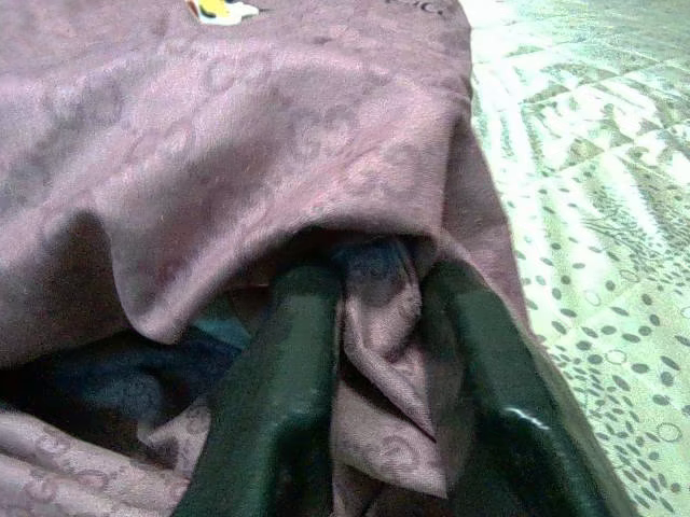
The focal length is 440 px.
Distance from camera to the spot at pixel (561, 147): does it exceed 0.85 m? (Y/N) N
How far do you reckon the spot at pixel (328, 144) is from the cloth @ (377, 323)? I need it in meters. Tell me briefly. As the crow flies, the spot at pixel (328, 144) to the cloth @ (377, 323) is 0.039 m.
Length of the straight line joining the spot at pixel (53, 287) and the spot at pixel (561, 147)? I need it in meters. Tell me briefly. Going straight from the spot at pixel (53, 287) to the spot at pixel (561, 147) covers 0.362 m.
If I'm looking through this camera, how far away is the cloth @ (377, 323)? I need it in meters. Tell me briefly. In this image, the depth of the cloth @ (377, 323) is roughly 0.084 m.
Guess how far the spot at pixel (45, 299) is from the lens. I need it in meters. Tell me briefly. Looking through the camera, the spot at pixel (45, 299) is about 0.093 m away.
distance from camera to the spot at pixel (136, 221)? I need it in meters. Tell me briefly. Along the camera's viewing axis, the spot at pixel (136, 221) is 0.084 m out.
